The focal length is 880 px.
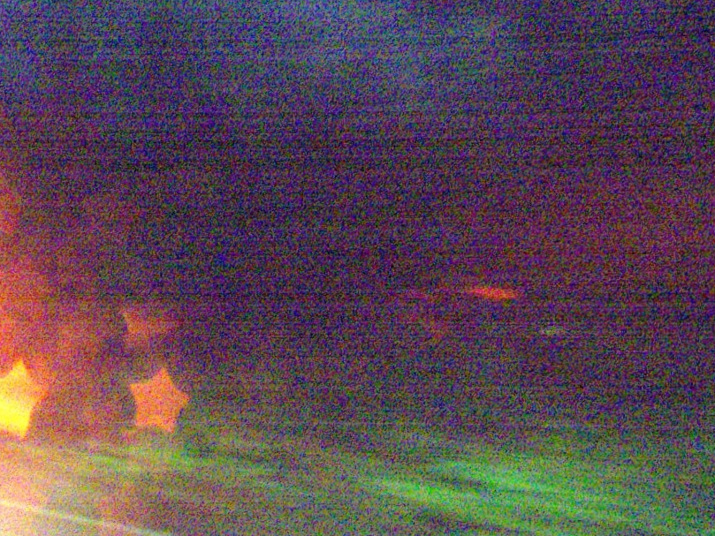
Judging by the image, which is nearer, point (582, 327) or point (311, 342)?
point (582, 327)

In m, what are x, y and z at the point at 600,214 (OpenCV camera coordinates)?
(2.62, -0.56, 10.52)

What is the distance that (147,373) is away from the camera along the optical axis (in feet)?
42.6

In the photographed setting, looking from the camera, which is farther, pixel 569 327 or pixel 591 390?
pixel 569 327

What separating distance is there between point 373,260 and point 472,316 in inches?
79.2

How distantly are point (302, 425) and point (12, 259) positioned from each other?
24.2 feet

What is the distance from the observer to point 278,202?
14.4 meters

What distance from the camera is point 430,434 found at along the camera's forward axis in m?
9.30

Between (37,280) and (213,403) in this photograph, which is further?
(37,280)

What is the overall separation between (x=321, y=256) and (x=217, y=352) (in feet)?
6.69

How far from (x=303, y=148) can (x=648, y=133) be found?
4.62 m

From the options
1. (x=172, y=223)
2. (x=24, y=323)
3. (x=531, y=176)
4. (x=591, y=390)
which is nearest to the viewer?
(x=591, y=390)

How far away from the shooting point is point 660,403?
29.6 feet

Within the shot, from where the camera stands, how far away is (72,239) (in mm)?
16537

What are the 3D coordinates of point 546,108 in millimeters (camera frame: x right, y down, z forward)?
(2081, -1754, 10731)

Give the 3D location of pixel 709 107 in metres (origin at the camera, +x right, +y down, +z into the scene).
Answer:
(3.40, -1.54, 9.68)

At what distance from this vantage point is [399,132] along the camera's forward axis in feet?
43.2

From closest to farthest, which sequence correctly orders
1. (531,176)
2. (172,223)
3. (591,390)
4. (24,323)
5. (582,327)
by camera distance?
(591,390) → (582,327) → (531,176) → (24,323) → (172,223)

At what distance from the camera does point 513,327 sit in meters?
9.92

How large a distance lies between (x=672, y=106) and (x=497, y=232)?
2314 millimetres

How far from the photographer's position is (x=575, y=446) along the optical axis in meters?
8.70

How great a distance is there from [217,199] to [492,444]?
657cm

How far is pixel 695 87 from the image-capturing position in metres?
9.32
